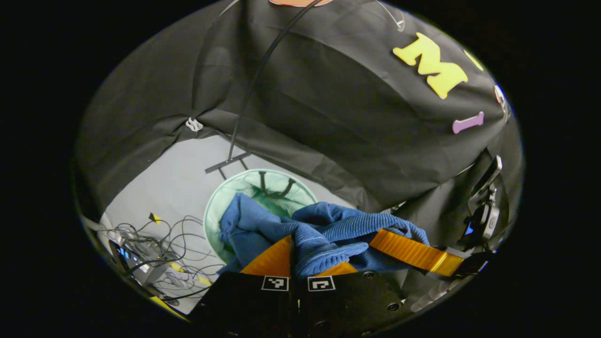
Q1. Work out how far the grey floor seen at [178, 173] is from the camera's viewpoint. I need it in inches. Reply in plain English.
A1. Close to 24.4 inches.

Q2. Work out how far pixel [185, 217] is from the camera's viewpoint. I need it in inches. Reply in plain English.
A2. Close to 21.2 inches.

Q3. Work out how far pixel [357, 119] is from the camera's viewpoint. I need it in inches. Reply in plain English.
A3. Close to 24.8 inches.

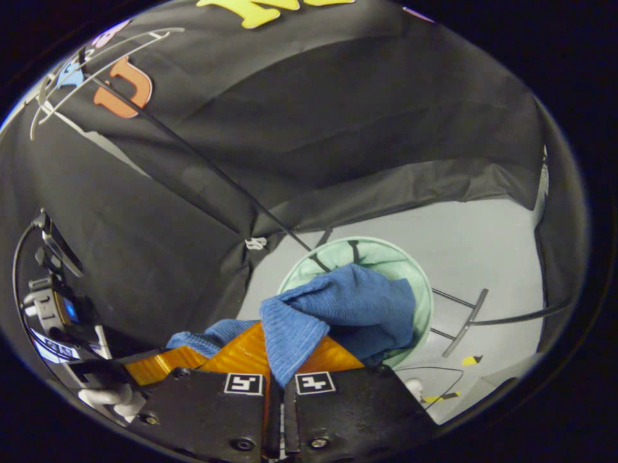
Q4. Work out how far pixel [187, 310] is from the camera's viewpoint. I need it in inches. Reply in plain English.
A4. Close to 38.1 inches.

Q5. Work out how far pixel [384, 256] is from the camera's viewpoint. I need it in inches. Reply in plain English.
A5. Close to 15.8 inches.

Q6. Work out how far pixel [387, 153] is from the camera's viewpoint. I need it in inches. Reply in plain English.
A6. Close to 25.9 inches.

